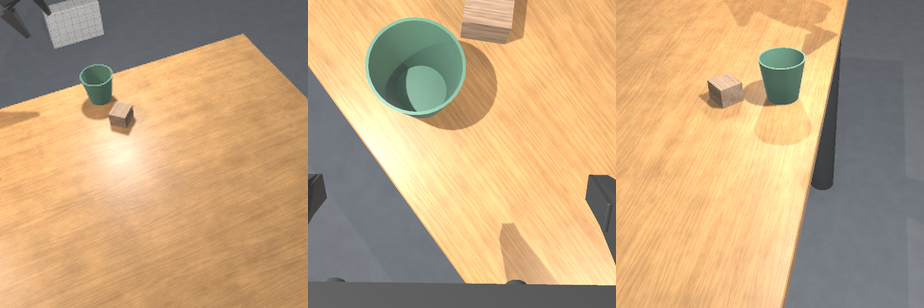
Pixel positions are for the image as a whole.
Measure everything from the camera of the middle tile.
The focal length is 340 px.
the surface at (541, 25) camera depth (mm): 416
depth of the block at pixel (488, 20) (mm): 369
front-most of the cup at pixel (415, 67), the surface at (354, 201): cup at pixel (415, 67)
depth separation the surface at (562, 261) to the surface at (311, 96) (mm): 766
the surface at (577, 128) z distance from camera (mm): 407
real distance the block at pixel (488, 20) to the cup at pixel (415, 67) (mm): 97
the surface at (527, 29) depth estimate (mm): 414
